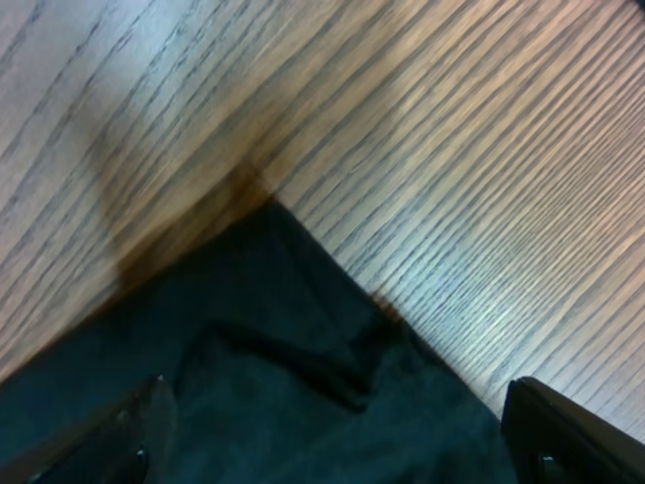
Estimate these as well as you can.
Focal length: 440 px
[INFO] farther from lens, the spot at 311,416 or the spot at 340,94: The spot at 311,416
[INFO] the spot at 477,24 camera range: 14.5 cm
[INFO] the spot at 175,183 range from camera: 14.5 cm
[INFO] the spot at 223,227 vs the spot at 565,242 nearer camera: The spot at 223,227
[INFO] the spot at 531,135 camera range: 16.3 cm
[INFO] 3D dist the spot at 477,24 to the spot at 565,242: 9.8 cm
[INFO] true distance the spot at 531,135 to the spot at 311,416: 14.2 cm
